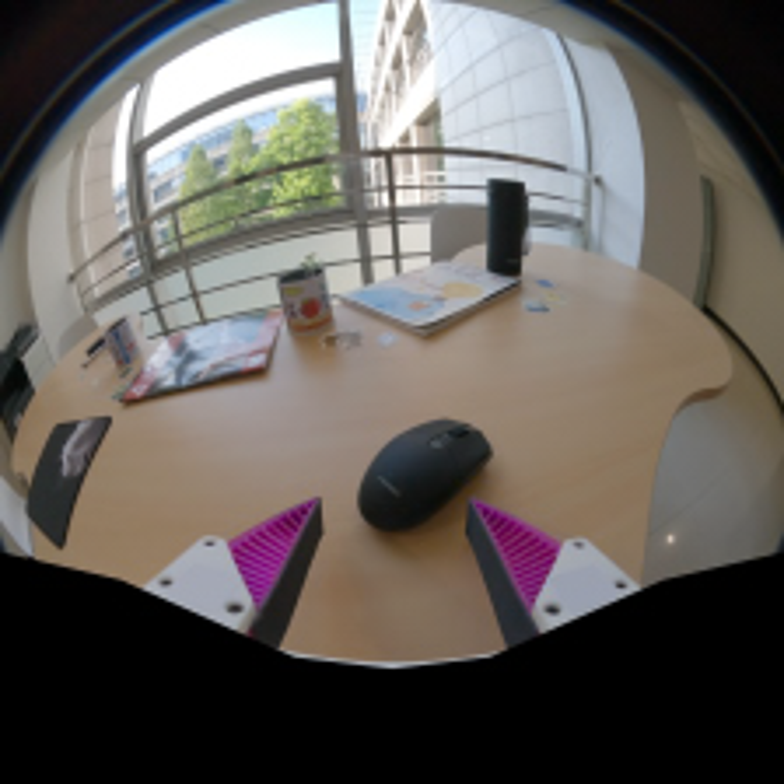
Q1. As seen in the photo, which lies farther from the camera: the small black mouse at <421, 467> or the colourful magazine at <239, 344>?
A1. the colourful magazine

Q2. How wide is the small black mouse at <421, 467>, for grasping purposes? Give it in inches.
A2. about 2.1 inches

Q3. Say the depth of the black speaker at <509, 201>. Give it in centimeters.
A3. about 49.0 centimeters

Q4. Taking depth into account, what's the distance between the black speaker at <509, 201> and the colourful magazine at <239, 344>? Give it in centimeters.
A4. about 55.9 centimeters

